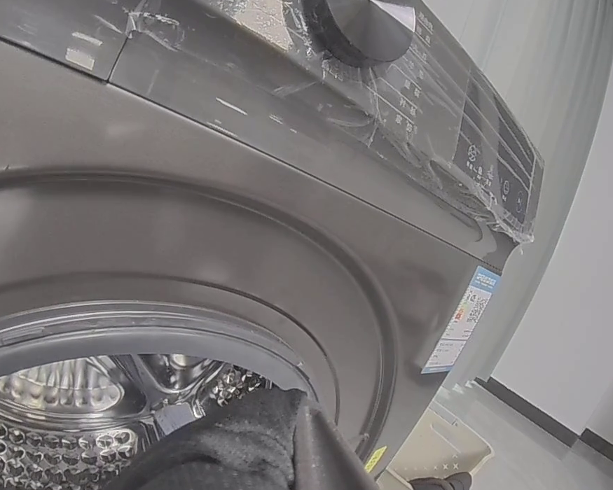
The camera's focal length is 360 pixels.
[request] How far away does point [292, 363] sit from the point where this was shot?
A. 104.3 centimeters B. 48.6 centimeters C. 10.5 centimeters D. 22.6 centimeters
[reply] D
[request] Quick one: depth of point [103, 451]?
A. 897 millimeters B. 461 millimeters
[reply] B
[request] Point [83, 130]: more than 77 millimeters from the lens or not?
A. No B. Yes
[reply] B
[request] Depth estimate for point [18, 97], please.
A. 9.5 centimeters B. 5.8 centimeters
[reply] A
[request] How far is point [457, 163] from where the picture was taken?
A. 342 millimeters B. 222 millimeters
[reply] B
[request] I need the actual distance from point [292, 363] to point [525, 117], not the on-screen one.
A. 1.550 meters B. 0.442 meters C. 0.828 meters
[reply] A
